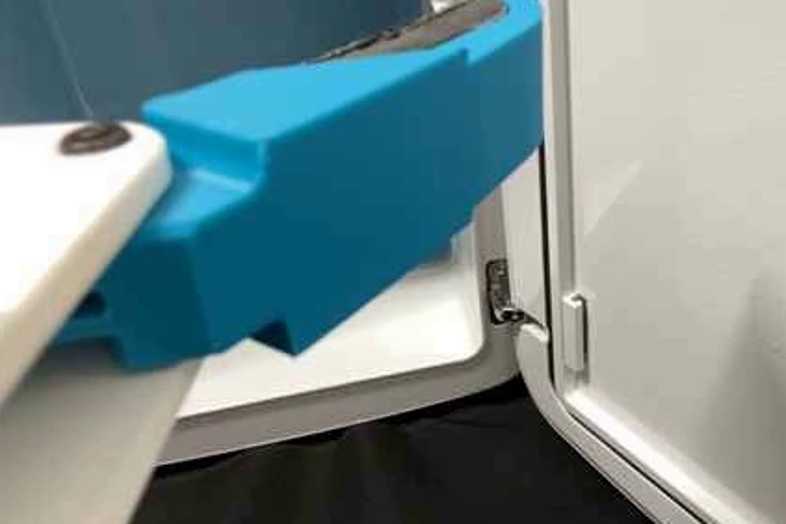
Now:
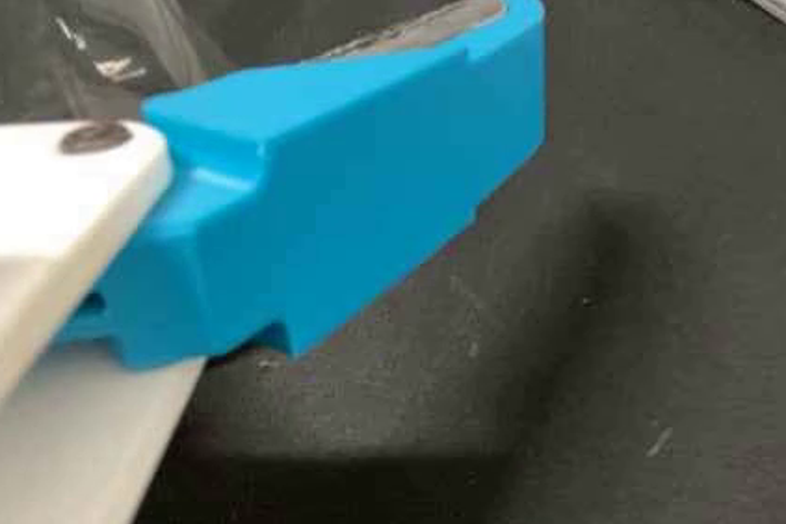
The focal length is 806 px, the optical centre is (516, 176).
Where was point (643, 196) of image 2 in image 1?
out of view
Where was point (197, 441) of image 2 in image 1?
out of view
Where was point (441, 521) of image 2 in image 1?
out of view
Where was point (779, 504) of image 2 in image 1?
out of view
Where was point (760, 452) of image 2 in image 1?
out of view
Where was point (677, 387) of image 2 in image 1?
out of view
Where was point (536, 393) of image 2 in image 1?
out of view
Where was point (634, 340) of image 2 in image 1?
out of view
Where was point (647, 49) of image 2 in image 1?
out of view
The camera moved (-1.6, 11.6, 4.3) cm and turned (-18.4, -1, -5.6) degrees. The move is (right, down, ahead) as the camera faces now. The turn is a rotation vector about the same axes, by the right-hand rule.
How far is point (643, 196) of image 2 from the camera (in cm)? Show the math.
In image 1: out of view, so can't triangulate
Depth ≈ 23.7 cm
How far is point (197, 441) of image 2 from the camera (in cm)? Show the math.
In image 1: out of view, so can't triangulate
Depth ≈ 18.8 cm
